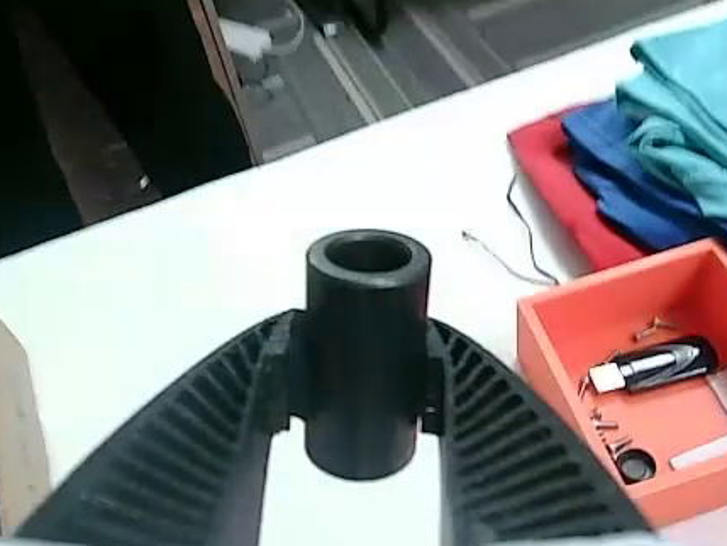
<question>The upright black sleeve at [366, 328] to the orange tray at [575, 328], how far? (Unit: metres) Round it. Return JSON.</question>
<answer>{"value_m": 0.28}</answer>
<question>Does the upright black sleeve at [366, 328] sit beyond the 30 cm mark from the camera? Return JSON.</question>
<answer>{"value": false}</answer>
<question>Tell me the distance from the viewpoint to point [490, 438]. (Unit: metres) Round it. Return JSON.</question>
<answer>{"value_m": 0.10}</answer>
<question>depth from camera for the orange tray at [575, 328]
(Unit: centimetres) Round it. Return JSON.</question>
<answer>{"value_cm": 38}</answer>
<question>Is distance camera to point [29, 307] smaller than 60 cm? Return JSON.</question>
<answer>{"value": true}</answer>
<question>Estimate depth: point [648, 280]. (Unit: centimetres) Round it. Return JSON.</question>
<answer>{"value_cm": 36}</answer>
